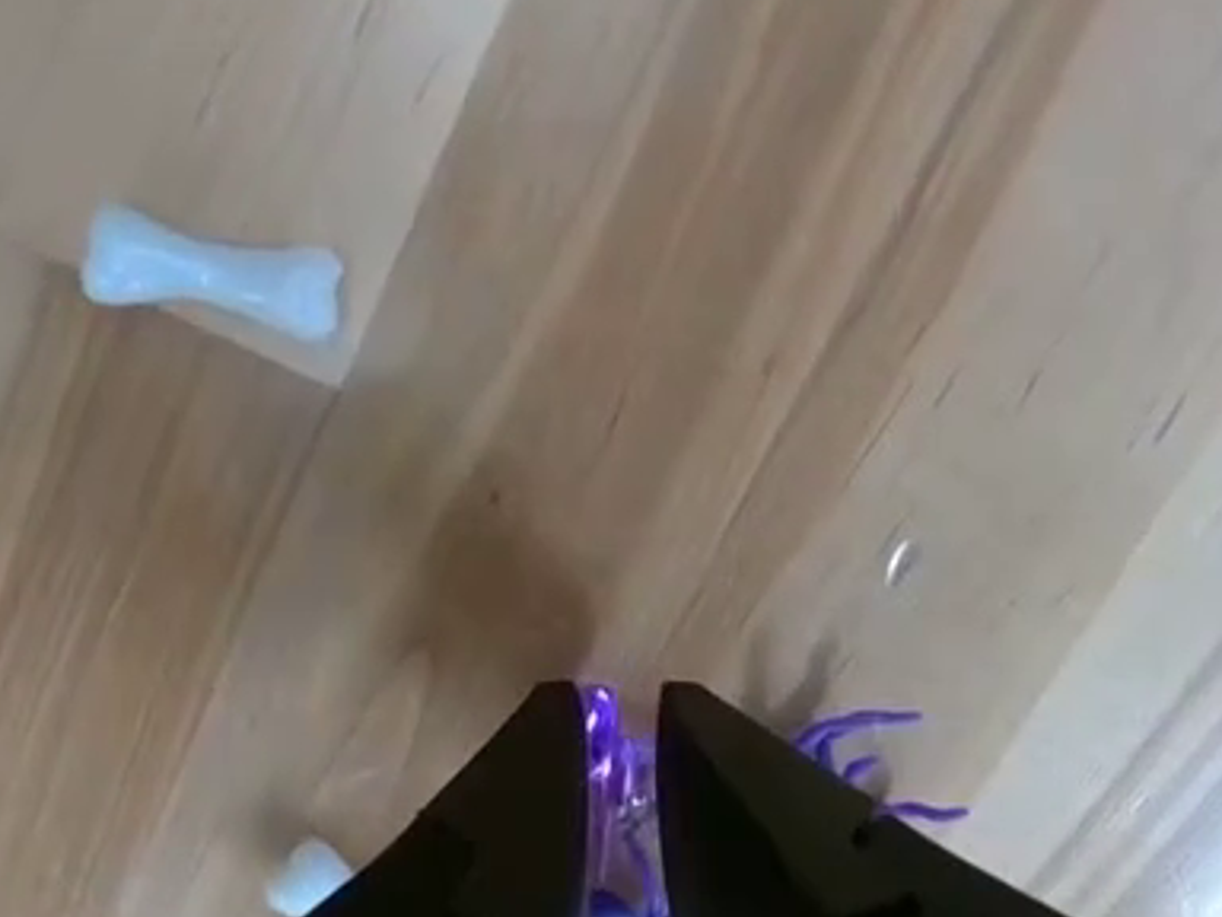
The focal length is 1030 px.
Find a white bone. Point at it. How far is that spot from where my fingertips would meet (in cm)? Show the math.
Where the fingertips would meet: at (635, 722), depth ≈ 10.9 cm
White bone: at (151, 265), depth ≈ 10.4 cm
Forward = object depth − fingertip depth = 10.4 − 10.9 = -0.5 cm
Right of the fingertips ≈ -4.9 cm
Down from the fingertips ≈ -4.7 cm
Total distance = √(forward² + right² + down²) = √((-0.5)² + (-4.9)² + (-4.7)²) = 6.8 cm
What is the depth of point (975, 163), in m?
0.106
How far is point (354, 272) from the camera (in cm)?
10.6
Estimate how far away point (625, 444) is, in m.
0.112
